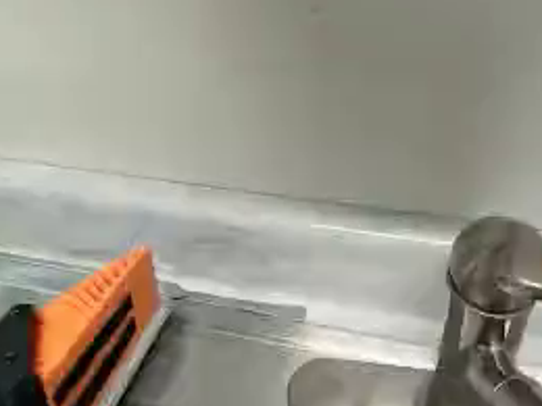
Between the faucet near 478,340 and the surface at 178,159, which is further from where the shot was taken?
The surface at 178,159.
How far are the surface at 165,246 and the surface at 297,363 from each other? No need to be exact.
6 in.
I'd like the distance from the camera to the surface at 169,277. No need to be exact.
19 in.
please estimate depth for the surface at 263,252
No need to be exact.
17 in.
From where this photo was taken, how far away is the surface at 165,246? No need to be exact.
19 in.
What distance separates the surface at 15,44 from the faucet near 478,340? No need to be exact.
15 in.
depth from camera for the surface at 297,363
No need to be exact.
16 in.
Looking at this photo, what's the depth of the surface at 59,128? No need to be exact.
18 in.
